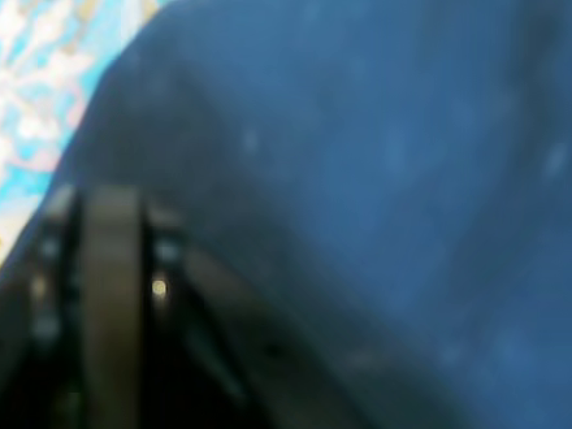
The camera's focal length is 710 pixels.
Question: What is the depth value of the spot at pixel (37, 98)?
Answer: ~20.3 cm

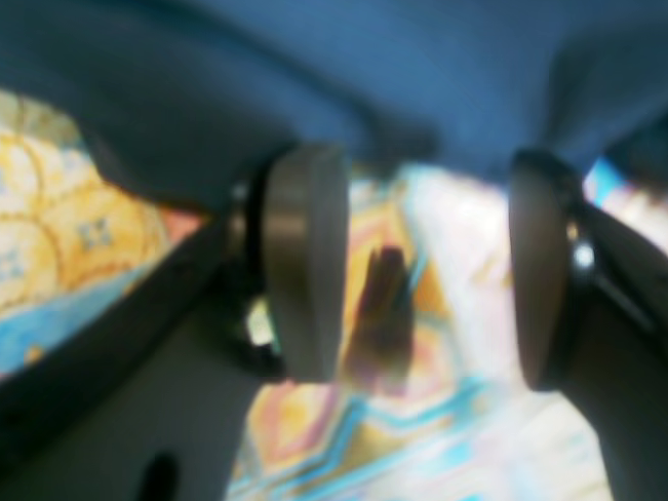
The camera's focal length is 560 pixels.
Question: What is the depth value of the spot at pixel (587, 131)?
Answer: ~15.6 cm

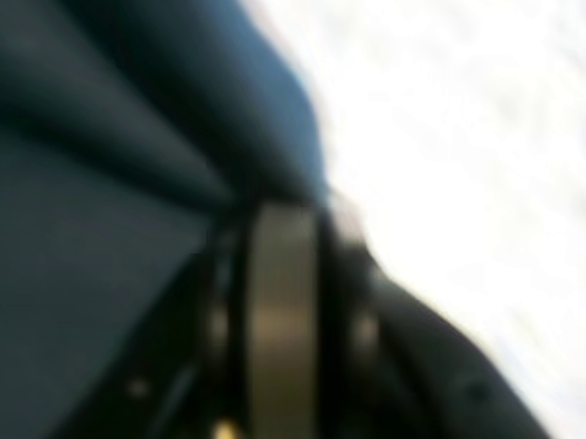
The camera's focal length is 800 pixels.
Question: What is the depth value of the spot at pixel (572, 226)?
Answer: ~36.6 cm

